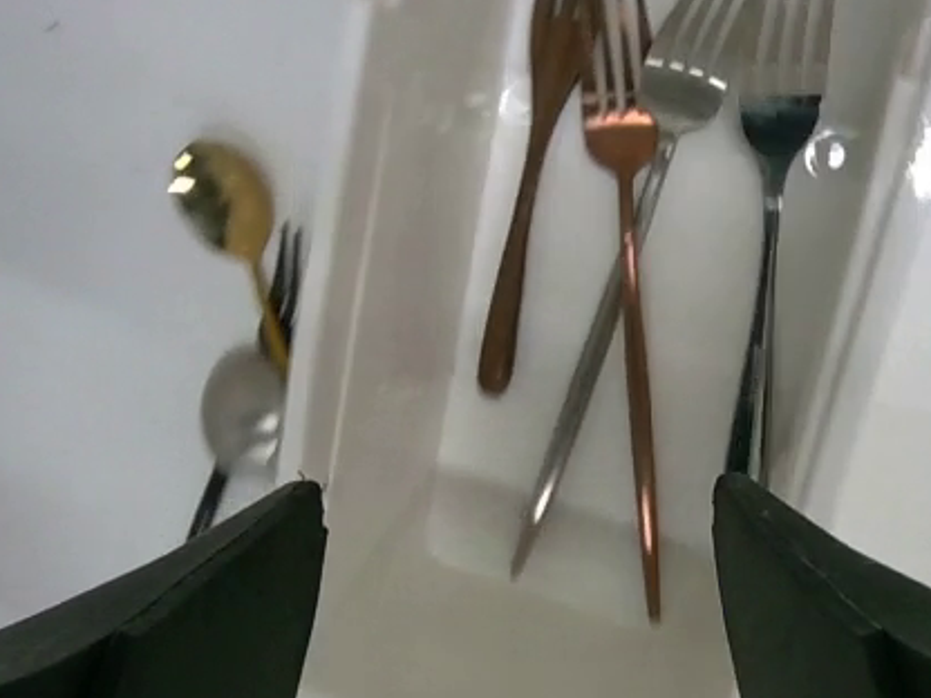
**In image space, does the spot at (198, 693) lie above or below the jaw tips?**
below

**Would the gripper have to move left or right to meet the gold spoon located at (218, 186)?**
left

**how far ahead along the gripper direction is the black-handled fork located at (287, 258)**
17.8cm

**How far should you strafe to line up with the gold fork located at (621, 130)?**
right: 2.9cm

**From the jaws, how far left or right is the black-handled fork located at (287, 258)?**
left: 9.5cm

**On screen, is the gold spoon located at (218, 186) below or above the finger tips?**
above

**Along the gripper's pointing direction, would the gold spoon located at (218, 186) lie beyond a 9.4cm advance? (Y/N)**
Y

